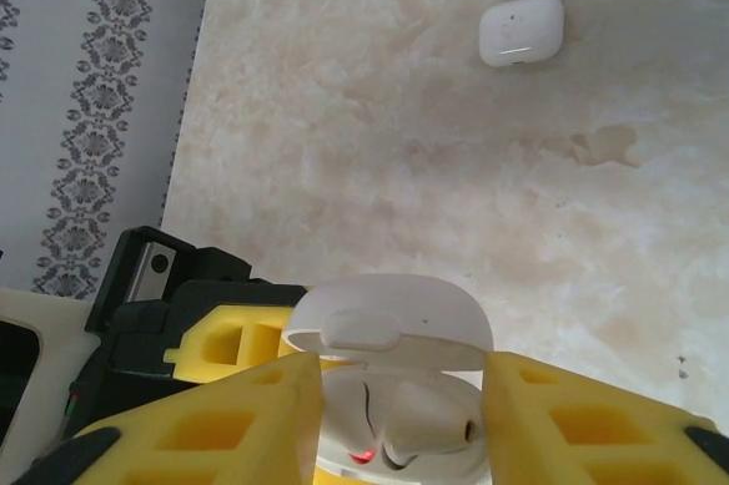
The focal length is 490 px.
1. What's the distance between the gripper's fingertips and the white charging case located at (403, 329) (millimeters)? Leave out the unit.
10
